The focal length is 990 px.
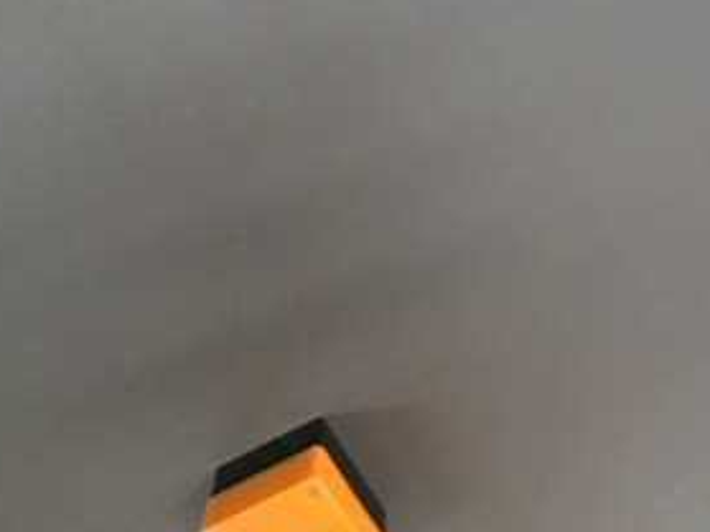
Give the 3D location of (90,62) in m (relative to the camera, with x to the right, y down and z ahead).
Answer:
(-0.127, -0.099, 0.493)

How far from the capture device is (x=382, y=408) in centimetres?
55.8

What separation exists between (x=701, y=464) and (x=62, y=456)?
0.369 metres

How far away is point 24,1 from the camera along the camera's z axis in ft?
1.588

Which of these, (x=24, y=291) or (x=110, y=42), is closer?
(x=110, y=42)

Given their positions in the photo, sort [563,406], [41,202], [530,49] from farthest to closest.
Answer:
[563,406], [41,202], [530,49]

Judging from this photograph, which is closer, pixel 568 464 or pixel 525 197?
pixel 525 197

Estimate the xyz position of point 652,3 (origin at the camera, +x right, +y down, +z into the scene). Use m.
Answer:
(0.147, -0.130, 0.475)

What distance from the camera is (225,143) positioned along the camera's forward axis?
50.6 centimetres

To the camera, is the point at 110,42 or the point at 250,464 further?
the point at 250,464

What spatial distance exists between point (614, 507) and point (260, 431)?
0.215 meters

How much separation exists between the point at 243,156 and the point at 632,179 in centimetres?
20.2

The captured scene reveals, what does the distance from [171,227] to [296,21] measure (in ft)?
0.410

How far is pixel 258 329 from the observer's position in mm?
542

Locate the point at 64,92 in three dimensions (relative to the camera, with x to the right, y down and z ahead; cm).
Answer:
(-14.1, -8.5, 49.9)

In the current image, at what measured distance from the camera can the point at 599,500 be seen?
577mm

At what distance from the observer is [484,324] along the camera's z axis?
538mm

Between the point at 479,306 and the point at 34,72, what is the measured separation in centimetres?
25.4

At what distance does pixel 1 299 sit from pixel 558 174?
11.82 inches

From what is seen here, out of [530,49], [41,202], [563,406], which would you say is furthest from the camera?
[563,406]

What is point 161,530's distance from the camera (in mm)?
588

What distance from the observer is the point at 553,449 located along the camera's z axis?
0.565 metres

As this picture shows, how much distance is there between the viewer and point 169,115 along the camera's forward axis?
502mm
